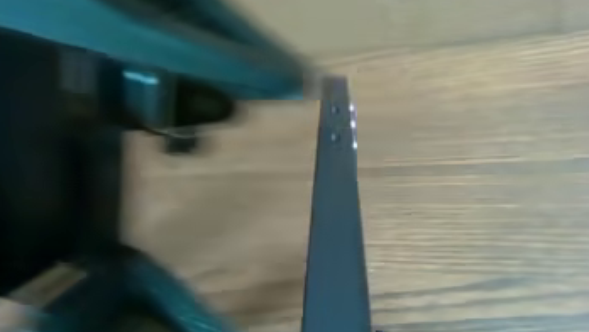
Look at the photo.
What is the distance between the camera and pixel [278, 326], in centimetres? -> 31.9cm.
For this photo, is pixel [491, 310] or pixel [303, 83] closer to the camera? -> Pixel [303, 83].
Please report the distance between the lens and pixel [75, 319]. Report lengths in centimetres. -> 18.2cm.
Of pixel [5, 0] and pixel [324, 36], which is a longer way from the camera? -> Pixel [324, 36].
